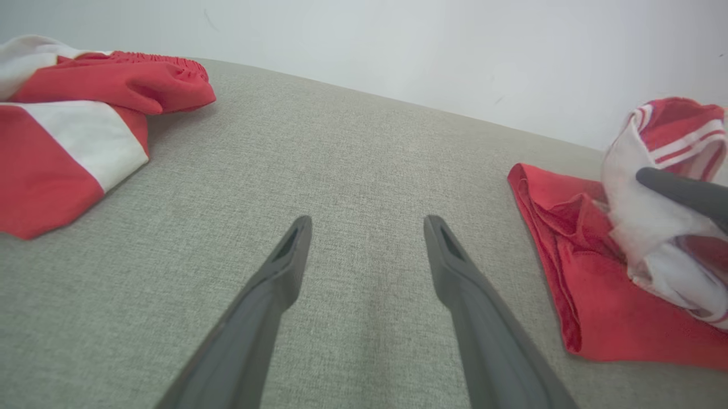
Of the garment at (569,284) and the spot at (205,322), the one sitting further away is the garment at (569,284).
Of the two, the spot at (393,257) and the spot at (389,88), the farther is the spot at (389,88).
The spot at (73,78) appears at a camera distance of 0.16 m.
